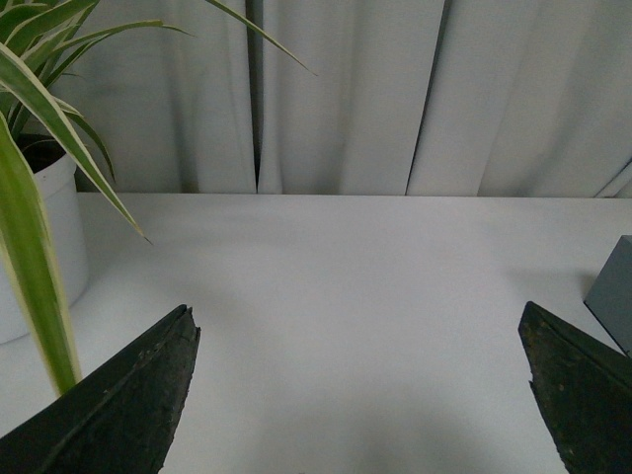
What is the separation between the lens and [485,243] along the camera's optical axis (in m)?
0.478

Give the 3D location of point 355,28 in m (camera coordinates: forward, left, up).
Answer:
(0.430, -0.044, 0.236)

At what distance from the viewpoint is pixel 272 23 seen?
407 mm

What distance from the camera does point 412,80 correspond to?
17.88 inches

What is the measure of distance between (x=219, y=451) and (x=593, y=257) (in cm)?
46.3

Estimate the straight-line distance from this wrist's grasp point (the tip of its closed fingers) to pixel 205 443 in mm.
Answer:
209

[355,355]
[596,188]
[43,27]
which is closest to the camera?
[43,27]

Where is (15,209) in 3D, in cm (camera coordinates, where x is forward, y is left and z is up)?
(18.8, 14.4, 1.6)

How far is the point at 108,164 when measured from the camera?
0.478 m

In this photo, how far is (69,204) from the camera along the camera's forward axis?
1.072 feet

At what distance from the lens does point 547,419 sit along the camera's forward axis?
0.086m

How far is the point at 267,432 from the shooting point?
0.267m

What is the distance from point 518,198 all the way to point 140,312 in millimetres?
522

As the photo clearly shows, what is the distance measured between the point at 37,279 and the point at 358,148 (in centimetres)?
40.0

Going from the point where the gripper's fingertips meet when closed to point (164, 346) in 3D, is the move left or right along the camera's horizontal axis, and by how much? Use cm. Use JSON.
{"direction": "left", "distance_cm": 4.1}

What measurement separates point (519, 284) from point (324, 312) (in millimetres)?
216

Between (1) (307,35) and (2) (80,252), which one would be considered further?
(1) (307,35)

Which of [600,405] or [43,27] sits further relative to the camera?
[43,27]

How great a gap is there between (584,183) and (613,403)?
616 mm

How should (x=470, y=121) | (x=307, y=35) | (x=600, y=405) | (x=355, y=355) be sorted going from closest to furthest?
(x=600, y=405)
(x=355, y=355)
(x=307, y=35)
(x=470, y=121)

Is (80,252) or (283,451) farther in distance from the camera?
(80,252)

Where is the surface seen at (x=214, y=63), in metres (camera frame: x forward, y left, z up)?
(0.429, 0.110, 0.196)

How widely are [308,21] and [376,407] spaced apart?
384 mm

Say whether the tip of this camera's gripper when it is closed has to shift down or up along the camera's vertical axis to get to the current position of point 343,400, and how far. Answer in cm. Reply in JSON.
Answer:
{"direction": "down", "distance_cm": 9.8}

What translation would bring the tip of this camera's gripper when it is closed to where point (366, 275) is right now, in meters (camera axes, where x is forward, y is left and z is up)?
(0.314, -0.044, -0.016)

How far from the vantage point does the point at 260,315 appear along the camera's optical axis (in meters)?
0.357

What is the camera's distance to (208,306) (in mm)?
362
